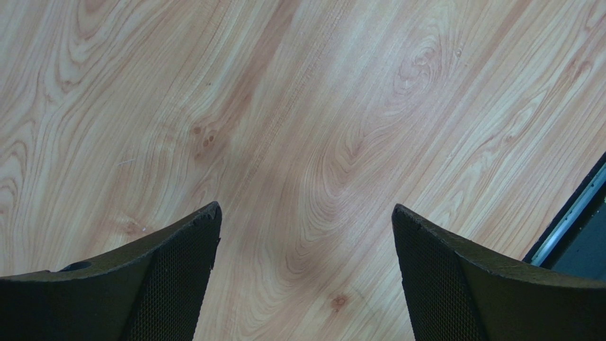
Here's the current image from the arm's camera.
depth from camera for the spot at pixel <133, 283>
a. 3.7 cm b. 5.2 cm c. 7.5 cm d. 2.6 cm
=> c
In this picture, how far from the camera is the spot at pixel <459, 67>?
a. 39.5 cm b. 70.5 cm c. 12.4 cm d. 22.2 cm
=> d
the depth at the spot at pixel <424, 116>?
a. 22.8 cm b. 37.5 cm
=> a
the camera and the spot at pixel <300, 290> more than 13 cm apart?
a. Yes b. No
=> a
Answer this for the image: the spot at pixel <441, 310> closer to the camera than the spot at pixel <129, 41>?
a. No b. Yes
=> b
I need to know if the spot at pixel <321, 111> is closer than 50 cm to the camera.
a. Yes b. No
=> a
